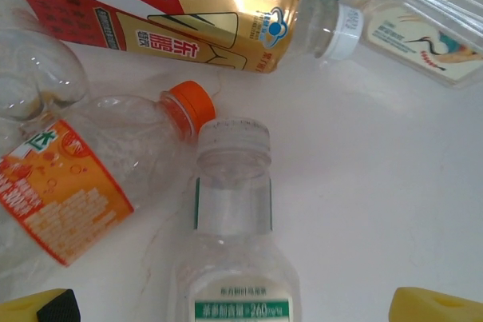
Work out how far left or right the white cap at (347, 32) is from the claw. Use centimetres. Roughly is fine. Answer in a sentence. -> The left/right gap between the gripper fingers and the white cap at (347, 32) measures 7 centimetres to the right.
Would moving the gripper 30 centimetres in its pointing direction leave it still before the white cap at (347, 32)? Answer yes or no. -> No
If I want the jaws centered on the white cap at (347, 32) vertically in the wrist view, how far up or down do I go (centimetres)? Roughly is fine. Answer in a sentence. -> From the hand camera's perspective, the white cap at (347, 32) is offset from the gripper centerline by 7 centimetres up.
